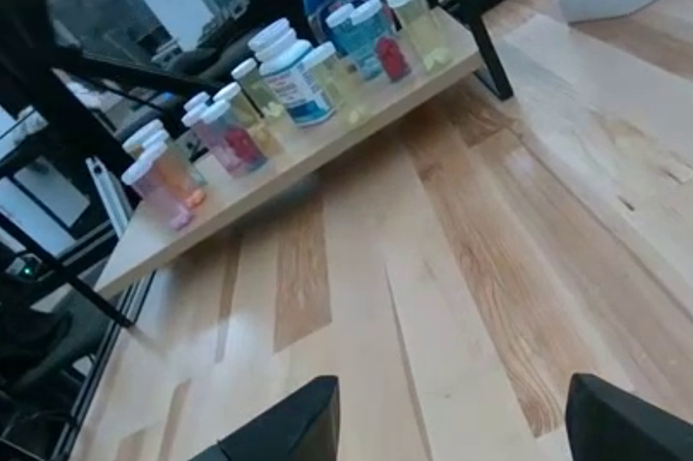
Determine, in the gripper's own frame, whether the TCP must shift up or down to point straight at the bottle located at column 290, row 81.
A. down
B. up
B.

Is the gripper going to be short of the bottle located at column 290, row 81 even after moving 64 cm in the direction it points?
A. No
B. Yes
A.

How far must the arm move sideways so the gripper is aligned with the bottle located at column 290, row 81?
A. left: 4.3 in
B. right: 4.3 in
A.

